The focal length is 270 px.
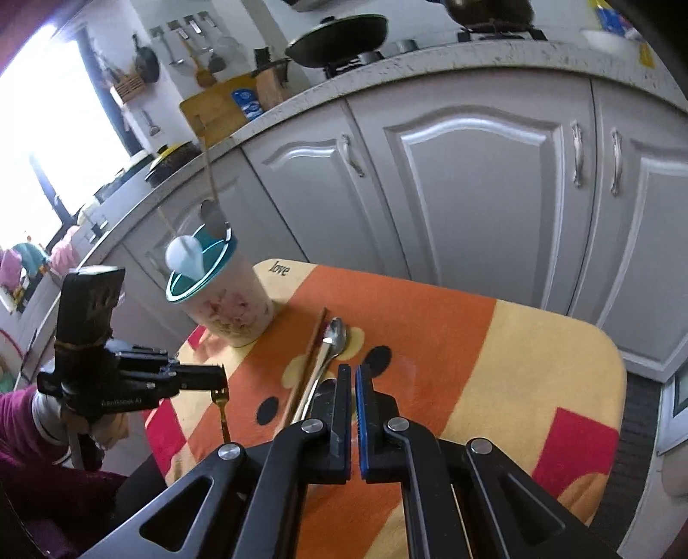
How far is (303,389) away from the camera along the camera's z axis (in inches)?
10.33

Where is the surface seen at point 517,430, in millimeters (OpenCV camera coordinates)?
(132, 96, 157)

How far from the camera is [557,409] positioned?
15.0cm

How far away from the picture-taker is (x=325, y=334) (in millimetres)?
285

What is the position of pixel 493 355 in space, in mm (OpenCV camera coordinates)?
(130, 45, 207)

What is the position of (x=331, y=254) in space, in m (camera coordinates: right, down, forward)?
(-0.051, -0.174, 0.901)

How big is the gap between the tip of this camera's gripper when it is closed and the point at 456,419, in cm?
11.7

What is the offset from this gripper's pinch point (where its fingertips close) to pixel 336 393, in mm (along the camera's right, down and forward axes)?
(-5, -4, -34)

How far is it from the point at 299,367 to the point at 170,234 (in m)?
0.624

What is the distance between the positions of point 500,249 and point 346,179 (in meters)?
0.386

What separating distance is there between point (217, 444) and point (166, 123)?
135.2cm

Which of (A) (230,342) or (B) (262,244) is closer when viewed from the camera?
(A) (230,342)

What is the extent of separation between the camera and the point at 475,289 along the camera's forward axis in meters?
0.614

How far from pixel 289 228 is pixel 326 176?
350mm

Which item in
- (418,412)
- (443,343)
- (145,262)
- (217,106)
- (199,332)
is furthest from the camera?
(217,106)

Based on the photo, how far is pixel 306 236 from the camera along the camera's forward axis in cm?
89.9

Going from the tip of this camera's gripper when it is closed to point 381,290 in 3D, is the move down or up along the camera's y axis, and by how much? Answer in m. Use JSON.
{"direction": "up", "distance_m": 0.054}

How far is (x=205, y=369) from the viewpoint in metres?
0.204

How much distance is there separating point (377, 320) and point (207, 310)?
197mm

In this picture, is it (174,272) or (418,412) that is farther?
(174,272)

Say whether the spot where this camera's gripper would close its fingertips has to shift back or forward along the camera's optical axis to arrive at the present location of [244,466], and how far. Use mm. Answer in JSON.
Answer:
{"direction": "back", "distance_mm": 67}

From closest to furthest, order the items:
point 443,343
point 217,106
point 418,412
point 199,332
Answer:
1. point 418,412
2. point 443,343
3. point 199,332
4. point 217,106

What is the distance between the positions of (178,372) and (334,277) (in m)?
0.242

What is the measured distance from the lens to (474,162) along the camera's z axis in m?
0.373

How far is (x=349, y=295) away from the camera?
0.332m

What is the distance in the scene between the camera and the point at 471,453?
0.061m

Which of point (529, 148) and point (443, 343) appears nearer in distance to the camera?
point (443, 343)
